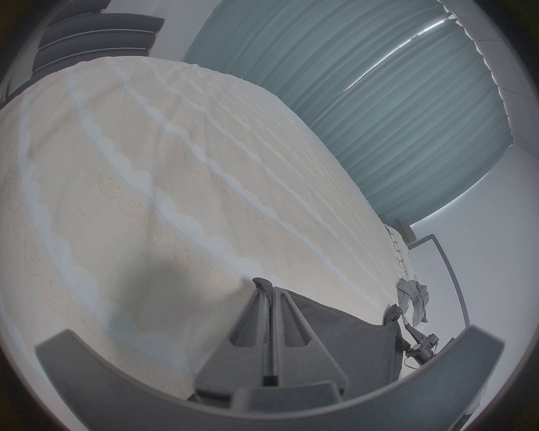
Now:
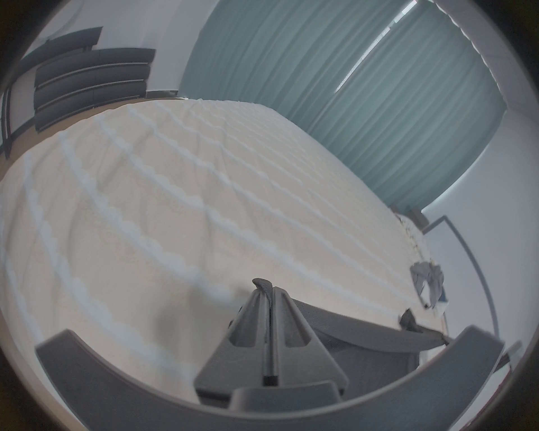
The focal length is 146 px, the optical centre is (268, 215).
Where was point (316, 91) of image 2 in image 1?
[325, 87]
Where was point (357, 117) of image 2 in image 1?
[363, 121]
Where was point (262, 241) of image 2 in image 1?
[239, 257]
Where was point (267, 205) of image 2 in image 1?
[255, 200]
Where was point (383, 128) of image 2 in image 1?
[387, 137]
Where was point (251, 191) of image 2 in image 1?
[235, 176]
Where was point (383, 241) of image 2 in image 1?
[377, 255]
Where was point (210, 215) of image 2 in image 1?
[160, 207]
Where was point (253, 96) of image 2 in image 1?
[259, 81]
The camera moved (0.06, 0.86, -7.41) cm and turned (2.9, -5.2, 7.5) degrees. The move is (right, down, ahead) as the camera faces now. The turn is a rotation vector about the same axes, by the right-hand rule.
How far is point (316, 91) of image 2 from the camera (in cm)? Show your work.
Same point in image 1: (325, 87)
Lens distortion: too large to triangulate
Estimated depth: about 104.1 cm
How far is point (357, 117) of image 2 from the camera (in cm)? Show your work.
Same point in image 1: (363, 121)
Lens distortion: too large to triangulate
Estimated depth: about 105.8 cm
